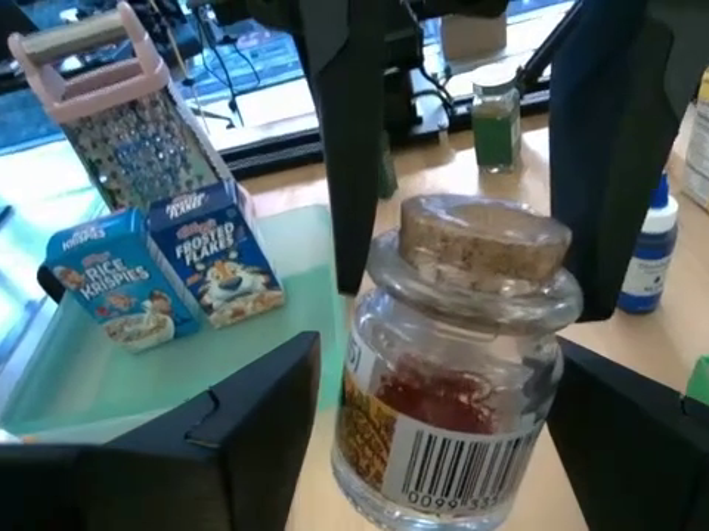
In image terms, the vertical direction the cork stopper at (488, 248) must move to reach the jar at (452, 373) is down.
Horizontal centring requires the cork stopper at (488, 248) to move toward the left.
